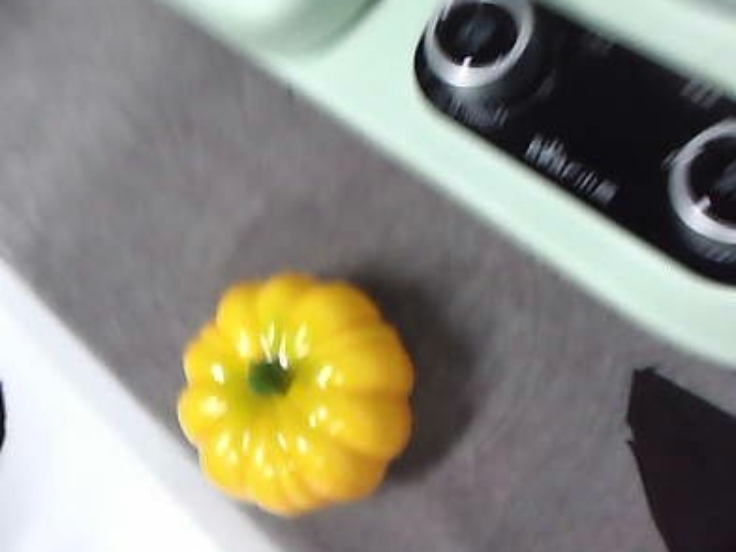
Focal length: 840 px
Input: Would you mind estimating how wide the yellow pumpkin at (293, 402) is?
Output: About 7.9 centimeters.
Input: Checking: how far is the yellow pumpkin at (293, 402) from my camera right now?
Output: About 27.7 centimeters.
